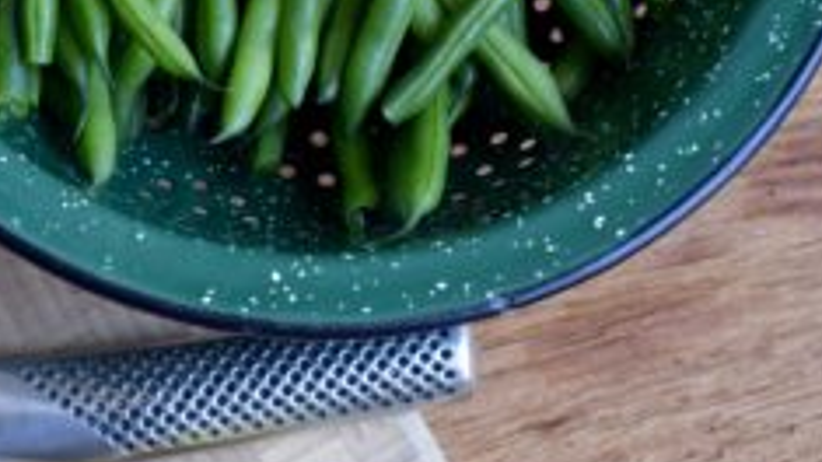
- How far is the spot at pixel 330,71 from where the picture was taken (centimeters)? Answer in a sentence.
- In this image, the depth of the spot at pixel 330,71 is roughly 75.1 centimetres.
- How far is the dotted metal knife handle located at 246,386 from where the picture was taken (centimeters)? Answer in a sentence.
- In this image, the depth of the dotted metal knife handle located at 246,386 is roughly 79.3 centimetres.
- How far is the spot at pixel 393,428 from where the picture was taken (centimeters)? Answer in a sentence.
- In this image, the depth of the spot at pixel 393,428 is roughly 81.1 centimetres.
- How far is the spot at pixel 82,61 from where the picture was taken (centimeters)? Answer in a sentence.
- In this image, the depth of the spot at pixel 82,61 is roughly 75.2 centimetres.
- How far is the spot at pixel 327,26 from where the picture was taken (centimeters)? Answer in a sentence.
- In this image, the depth of the spot at pixel 327,26 is roughly 75.3 centimetres.
